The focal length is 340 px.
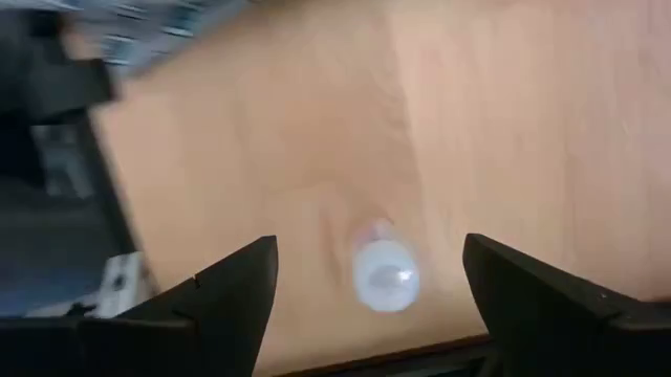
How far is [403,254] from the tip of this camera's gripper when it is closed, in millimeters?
119

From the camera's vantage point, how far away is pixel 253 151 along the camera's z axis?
209 mm

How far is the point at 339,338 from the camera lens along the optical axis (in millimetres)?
238

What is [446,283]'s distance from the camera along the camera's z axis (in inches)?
9.03

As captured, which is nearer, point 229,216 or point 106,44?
point 106,44

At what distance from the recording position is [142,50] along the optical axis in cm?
17.9

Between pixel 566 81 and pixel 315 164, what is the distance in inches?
6.28

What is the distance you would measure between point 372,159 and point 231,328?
0.154 metres

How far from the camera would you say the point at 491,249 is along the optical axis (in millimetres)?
90

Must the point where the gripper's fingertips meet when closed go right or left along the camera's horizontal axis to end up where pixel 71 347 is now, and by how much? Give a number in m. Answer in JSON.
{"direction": "left", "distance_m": 0.039}

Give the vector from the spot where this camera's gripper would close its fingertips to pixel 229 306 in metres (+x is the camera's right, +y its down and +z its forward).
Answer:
(-0.033, 0.005, -0.039)

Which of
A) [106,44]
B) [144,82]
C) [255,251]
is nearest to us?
[255,251]

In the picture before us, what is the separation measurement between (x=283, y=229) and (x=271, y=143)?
5.6 cm

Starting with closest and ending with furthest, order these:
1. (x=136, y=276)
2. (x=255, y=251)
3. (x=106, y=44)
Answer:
(x=255, y=251), (x=106, y=44), (x=136, y=276)

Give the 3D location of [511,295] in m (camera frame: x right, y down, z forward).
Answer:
(0.041, 0.025, 0.081)

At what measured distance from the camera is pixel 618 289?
232mm

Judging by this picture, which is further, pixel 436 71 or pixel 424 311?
pixel 424 311

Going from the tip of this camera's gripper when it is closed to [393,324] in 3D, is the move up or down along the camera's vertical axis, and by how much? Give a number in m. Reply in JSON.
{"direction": "down", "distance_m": 0.072}

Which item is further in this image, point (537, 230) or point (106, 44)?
point (537, 230)

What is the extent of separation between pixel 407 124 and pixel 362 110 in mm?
29

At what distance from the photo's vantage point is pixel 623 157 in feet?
0.696

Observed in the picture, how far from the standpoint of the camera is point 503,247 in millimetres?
94

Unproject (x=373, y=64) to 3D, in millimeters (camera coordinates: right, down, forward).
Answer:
(20, -76, 199)

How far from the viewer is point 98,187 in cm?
20.4

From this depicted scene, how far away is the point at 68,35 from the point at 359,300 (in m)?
0.225

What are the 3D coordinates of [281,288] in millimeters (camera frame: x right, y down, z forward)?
(-39, 64, 230)

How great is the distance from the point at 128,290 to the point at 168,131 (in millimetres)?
111
